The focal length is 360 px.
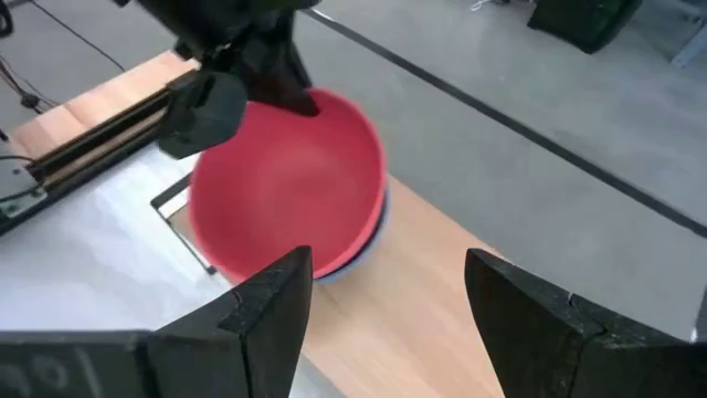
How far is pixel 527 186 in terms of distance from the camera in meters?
1.60

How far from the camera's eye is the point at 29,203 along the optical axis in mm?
482

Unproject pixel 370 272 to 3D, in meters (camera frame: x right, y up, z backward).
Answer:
(0.011, -0.065, -0.336)

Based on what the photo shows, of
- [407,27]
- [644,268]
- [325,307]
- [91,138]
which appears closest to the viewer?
[325,307]

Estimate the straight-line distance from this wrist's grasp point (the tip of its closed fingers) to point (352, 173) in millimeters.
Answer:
186

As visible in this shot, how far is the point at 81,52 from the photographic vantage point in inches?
70.43

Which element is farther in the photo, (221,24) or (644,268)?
(644,268)

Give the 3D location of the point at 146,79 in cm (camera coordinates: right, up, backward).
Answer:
(-36.8, 21.3, -61.8)

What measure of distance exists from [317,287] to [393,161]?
131.7cm

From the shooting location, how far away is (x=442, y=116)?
5.835 feet

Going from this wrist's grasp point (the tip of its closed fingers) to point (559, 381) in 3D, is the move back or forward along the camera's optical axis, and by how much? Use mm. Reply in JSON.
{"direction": "back", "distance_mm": 45}

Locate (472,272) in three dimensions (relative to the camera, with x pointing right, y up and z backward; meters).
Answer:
(0.031, -0.019, -0.100)

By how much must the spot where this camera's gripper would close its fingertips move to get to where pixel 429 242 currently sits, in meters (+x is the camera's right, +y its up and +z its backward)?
(0.059, -0.021, -0.248)

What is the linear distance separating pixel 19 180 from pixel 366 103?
146.1 centimetres

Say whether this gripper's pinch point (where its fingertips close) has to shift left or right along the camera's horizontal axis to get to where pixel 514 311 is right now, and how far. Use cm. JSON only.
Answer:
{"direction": "right", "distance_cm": 2.3}

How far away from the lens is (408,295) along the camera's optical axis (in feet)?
1.08

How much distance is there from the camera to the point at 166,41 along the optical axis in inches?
74.83

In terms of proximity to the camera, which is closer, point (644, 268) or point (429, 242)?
point (429, 242)

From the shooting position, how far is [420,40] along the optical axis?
2.10 meters

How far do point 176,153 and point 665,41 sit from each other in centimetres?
312.4

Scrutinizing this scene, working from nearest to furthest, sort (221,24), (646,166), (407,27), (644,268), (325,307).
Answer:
1. (221,24)
2. (325,307)
3. (644,268)
4. (646,166)
5. (407,27)

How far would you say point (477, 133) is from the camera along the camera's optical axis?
1.75 meters

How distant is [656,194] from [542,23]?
1.29 meters

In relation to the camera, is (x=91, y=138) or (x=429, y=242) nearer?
(x=429, y=242)

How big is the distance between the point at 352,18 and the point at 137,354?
239.7 centimetres

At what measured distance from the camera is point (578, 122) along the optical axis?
6.067 ft

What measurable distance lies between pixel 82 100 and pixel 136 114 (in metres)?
0.10
